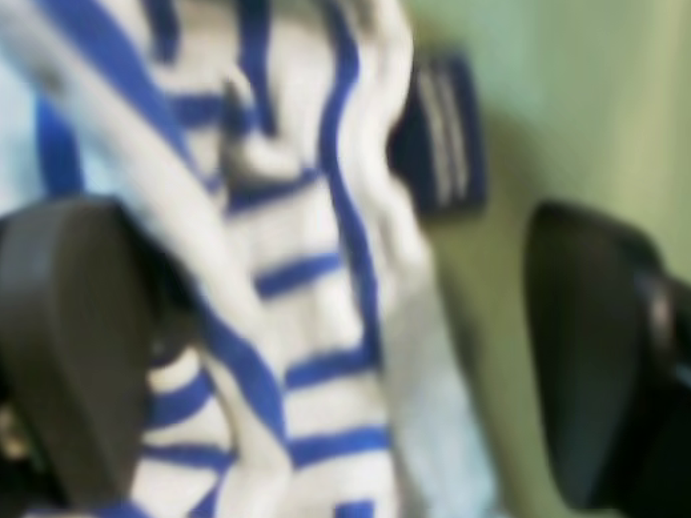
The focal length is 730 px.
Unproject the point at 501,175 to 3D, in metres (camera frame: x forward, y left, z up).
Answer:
(0.138, -0.029, 0.015)

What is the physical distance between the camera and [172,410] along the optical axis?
0.323 feet

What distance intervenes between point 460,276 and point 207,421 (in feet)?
0.18

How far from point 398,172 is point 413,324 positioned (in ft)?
0.10

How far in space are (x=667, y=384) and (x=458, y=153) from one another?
7.3 centimetres

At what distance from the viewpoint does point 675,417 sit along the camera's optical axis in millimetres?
76

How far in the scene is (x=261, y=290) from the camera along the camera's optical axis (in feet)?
0.43

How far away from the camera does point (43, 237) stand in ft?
0.26

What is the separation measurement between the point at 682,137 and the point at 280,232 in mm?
76

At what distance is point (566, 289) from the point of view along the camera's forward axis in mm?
90

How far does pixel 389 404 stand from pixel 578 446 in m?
0.04

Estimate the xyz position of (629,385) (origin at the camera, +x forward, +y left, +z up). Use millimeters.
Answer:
(78, -30, -14)

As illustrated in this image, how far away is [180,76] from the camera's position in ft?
0.42

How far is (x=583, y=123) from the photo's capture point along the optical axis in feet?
0.46

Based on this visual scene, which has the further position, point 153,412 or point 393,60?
point 393,60

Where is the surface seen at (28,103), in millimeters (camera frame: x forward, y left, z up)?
(125, 54, 26)

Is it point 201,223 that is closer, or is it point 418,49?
point 201,223

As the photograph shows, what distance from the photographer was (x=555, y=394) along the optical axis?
0.09 metres

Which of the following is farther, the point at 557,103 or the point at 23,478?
the point at 557,103

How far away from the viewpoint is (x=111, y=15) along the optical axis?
10.0 centimetres
